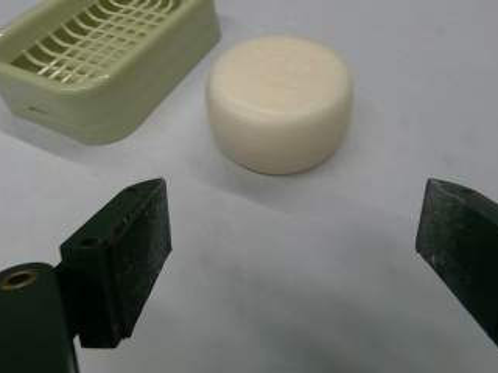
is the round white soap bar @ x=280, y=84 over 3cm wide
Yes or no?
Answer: Yes
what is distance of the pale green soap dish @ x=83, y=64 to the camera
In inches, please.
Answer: 7.3in
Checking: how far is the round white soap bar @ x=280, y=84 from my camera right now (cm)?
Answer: 14.1cm
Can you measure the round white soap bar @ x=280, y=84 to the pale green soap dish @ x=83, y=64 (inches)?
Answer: 4.7in
